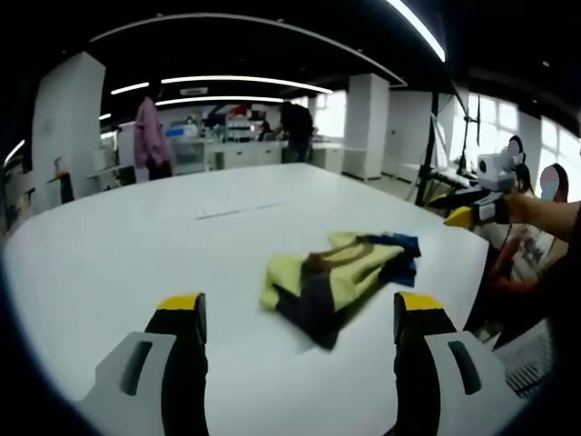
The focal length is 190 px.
Let me know whether pixel (350, 249) is farther from the camera than 0.2 m.
Yep
How far off is pixel (239, 163) from whoever took this picture?
About 2.361 m from the camera.
Which sits further from the lens, pixel (330, 303) or pixel (224, 213)?
Farther: pixel (224, 213)
For pixel (275, 147) and pixel (215, 280), how much farther from the camera is the first?
That's about 2.276 m.
Distance of pixel (386, 76) from the lens?
Roughly 3.414 m from the viewpoint.
